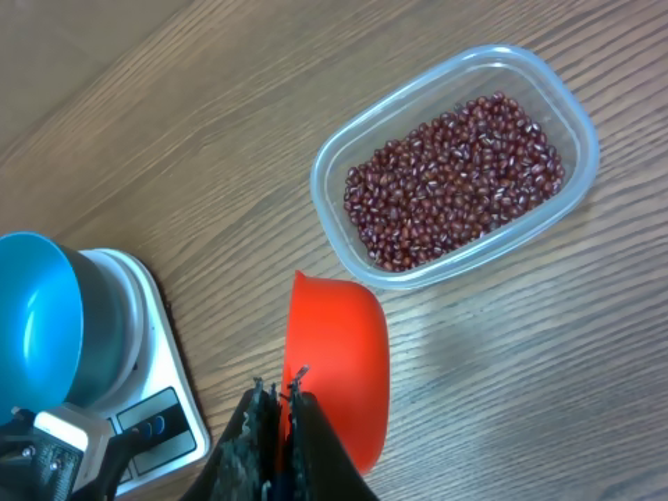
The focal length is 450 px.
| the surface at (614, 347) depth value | 29.6 centimetres |
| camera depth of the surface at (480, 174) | 29.5 centimetres |
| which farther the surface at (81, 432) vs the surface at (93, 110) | The surface at (93, 110) |
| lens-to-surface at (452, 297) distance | 33.1 centimetres |
